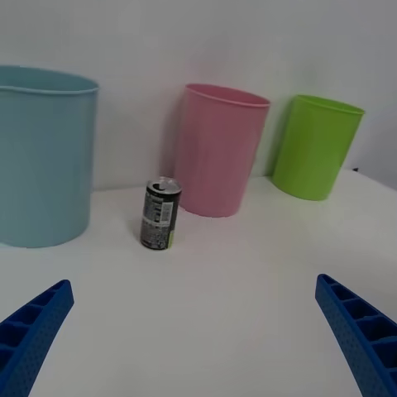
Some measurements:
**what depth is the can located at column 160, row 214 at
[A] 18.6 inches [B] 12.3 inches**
[A] 18.6 inches

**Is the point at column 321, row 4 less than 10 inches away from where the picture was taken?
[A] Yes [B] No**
[B] No

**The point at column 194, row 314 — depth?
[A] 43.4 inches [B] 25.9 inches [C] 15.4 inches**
[C] 15.4 inches

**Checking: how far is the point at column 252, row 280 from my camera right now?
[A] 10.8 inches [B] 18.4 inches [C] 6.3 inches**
[B] 18.4 inches

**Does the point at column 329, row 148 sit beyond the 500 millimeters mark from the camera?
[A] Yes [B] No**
[A] Yes

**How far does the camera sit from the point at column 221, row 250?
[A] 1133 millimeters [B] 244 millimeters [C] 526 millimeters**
[C] 526 millimeters

